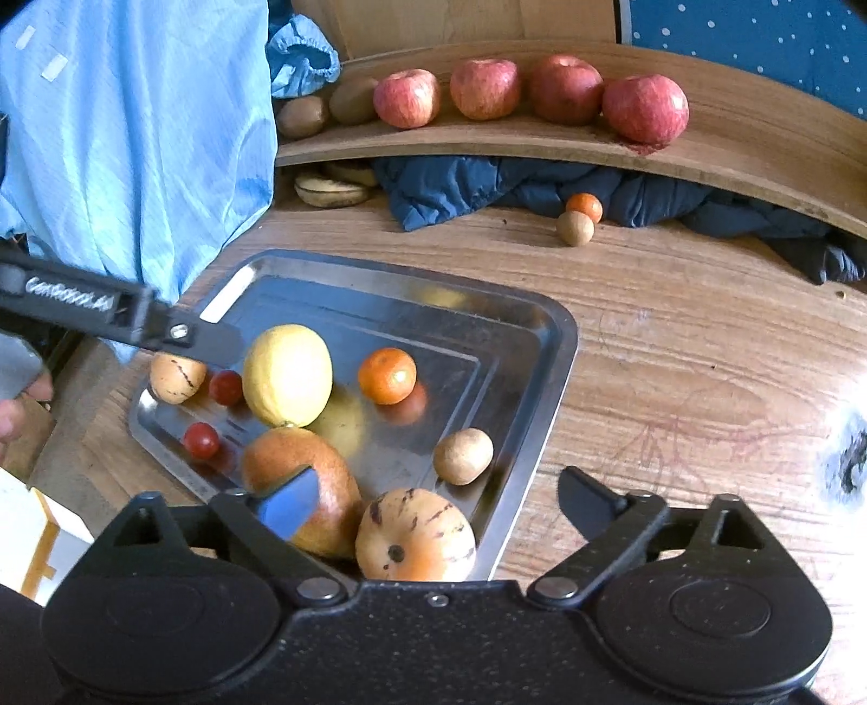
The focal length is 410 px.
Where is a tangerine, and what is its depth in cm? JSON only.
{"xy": [386, 375], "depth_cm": 22.3}
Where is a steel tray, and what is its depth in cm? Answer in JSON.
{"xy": [495, 351], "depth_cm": 24.6}
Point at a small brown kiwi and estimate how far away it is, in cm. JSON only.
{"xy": [350, 103], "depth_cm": 34.0}
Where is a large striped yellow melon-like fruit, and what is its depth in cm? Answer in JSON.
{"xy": [287, 365], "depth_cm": 20.5}
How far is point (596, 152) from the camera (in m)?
0.255
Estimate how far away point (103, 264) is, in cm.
29.0
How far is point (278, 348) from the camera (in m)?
0.207
